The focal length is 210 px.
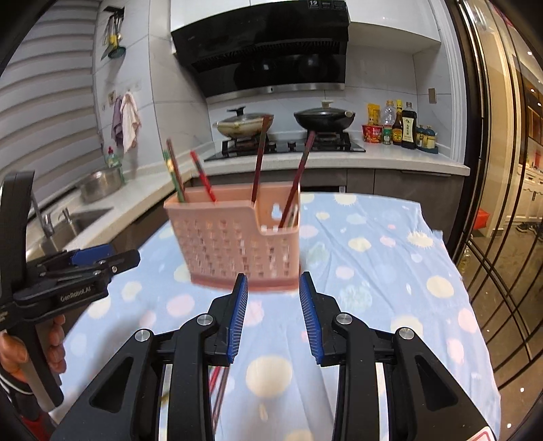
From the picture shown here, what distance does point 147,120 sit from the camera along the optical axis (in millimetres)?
778

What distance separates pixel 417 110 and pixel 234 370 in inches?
64.03

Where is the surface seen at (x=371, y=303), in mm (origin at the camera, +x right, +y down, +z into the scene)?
(140, 107, 264)

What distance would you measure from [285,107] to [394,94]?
0.746 metres

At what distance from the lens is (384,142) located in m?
1.031

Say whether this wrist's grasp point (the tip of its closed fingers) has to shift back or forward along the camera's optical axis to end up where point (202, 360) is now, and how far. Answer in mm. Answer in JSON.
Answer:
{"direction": "back", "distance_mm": 73}

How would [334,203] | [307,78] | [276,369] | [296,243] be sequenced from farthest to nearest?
[307,78]
[334,203]
[296,243]
[276,369]

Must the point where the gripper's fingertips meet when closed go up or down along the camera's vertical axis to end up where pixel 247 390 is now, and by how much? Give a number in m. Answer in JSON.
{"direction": "down", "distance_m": 0.142}

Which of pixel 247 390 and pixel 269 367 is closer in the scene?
pixel 247 390

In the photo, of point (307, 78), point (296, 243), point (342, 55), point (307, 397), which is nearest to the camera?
point (307, 397)

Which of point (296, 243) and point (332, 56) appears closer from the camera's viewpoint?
point (296, 243)

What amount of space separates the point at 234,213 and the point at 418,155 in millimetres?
998

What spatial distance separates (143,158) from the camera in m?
0.884

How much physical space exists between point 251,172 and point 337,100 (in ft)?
2.634

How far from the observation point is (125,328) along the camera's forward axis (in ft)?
0.807

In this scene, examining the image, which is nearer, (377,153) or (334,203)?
(334,203)

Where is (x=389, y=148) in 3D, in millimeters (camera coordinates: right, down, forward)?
(603, -410, 911)

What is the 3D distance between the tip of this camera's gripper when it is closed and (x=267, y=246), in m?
0.142

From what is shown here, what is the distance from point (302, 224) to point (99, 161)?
1.205 meters

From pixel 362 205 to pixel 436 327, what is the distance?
0.364 metres

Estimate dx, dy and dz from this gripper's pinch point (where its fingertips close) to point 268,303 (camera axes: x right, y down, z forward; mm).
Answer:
(-7, 72, 162)

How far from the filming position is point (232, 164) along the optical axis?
0.840m

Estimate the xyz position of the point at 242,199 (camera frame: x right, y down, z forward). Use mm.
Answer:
(-44, -42, 306)

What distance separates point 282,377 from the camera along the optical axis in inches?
7.57

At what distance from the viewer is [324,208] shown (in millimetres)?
517

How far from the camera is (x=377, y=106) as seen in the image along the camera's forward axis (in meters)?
1.046

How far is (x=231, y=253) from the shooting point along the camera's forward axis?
28.3 centimetres
